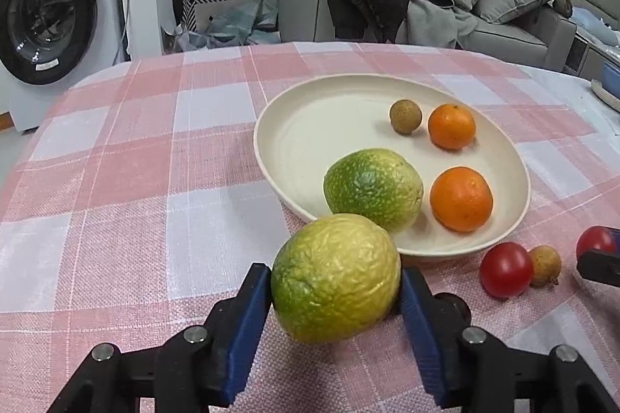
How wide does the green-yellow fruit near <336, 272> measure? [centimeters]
4.7 cm
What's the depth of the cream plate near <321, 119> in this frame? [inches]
10.1 in
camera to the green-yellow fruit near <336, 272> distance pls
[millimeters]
100 mm
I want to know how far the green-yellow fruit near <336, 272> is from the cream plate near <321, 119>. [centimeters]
17.6 cm
